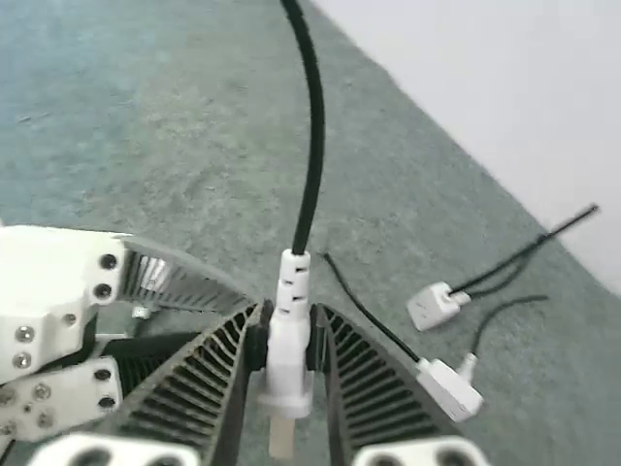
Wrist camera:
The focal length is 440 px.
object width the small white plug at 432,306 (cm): 3
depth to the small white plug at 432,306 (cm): 39
